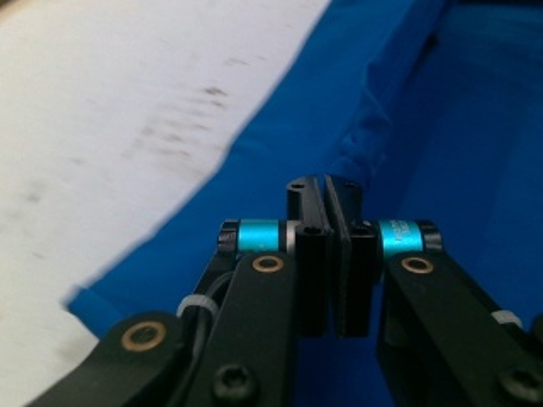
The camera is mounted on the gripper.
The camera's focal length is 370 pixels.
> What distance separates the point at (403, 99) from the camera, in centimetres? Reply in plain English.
The camera is separated from the point at (403, 99) by 21.3cm.
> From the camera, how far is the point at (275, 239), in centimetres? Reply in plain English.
The range from the camera to the point at (275, 239) is 8.9cm.
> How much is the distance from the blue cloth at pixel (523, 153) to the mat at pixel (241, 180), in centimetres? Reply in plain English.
In the real scene, the blue cloth at pixel (523, 153) and the mat at pixel (241, 180) are separated by 14.5cm, point to point.
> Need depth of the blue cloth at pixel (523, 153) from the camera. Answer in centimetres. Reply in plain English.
The depth of the blue cloth at pixel (523, 153) is 18.0cm.
